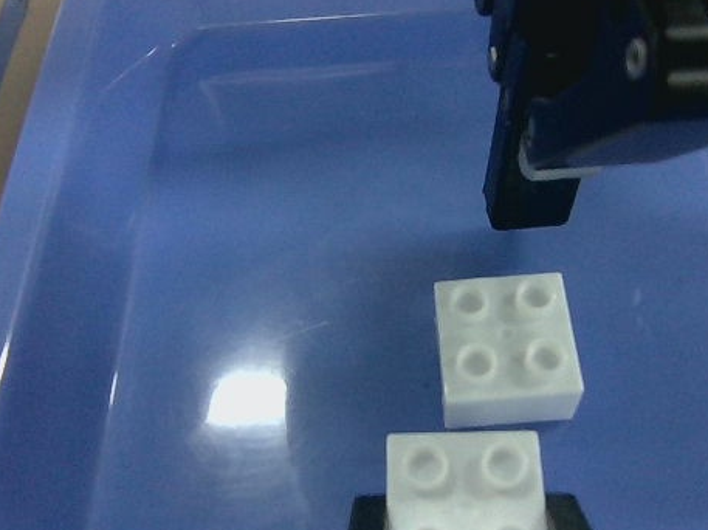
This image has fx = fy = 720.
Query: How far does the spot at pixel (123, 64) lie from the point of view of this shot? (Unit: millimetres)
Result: 239 mm.
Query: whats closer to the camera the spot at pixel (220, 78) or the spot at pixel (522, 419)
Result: The spot at pixel (522, 419).
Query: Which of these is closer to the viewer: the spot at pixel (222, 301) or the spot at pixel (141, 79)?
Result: The spot at pixel (222, 301).
